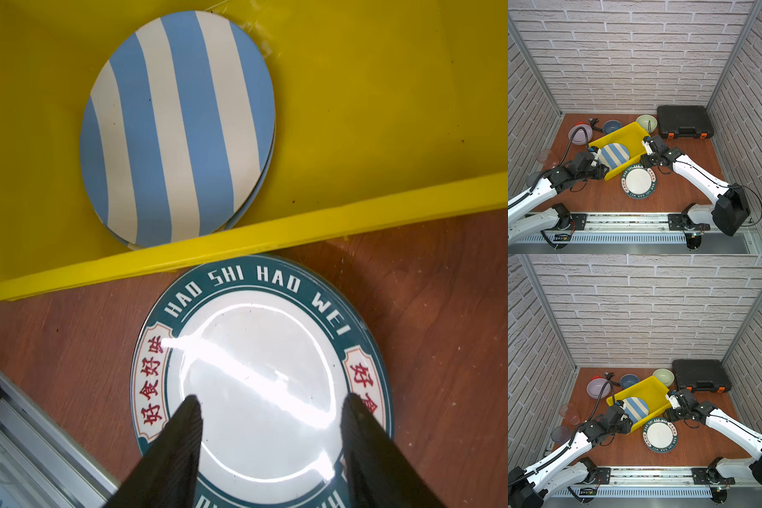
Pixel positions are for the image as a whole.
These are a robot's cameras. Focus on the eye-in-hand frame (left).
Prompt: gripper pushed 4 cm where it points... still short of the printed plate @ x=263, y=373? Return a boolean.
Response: true

